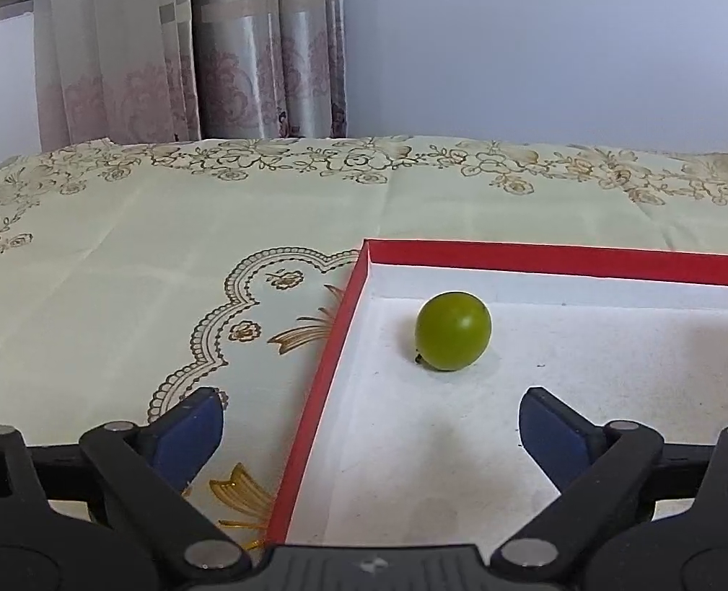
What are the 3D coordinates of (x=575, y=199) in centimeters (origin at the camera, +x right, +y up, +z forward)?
(16.8, 7.5, 40.2)

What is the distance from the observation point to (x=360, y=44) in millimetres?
1147

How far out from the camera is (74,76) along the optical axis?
66.6 centimetres

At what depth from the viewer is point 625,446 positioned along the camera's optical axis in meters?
0.090

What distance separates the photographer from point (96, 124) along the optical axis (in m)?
0.704

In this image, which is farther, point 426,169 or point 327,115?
point 327,115

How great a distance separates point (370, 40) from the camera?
1.133 metres

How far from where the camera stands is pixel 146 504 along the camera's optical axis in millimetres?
72

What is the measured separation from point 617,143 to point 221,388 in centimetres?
100.4

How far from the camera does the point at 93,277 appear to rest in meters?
0.323

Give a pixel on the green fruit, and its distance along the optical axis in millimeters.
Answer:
(452, 331), 230 millimeters

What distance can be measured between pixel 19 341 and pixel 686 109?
109.7 cm

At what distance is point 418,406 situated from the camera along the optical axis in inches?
8.97

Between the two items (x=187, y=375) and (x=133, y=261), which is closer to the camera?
(x=187, y=375)

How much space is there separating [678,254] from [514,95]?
88.1 cm

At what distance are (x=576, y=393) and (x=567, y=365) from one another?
1.8 cm

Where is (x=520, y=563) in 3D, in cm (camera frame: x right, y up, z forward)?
(1.9, -3.3, 5.8)

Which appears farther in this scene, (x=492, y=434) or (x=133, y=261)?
(x=133, y=261)
